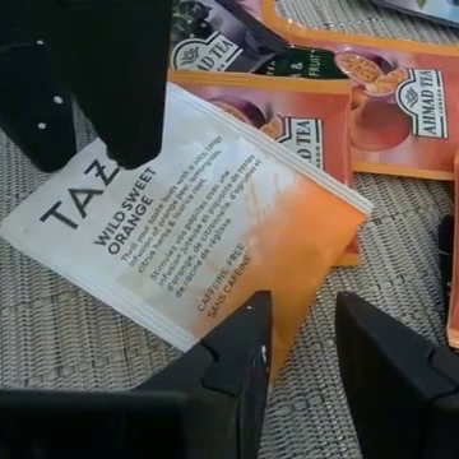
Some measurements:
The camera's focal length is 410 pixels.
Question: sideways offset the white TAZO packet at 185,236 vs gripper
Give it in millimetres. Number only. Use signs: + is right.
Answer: -29

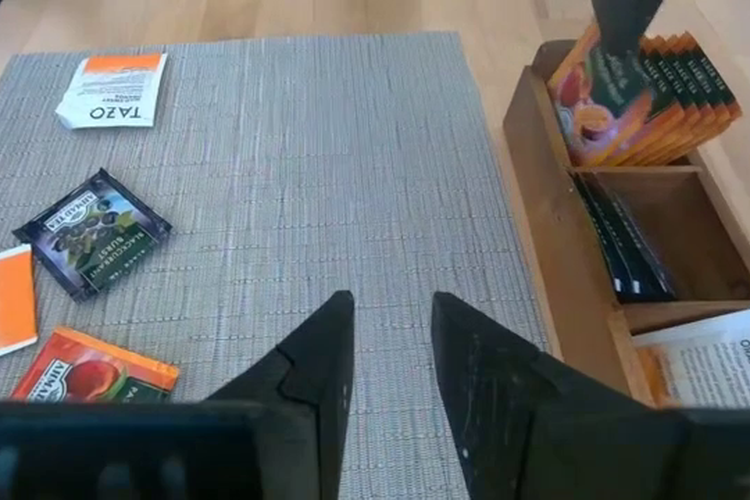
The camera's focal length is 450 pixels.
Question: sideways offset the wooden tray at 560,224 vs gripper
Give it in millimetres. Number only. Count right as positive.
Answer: +98

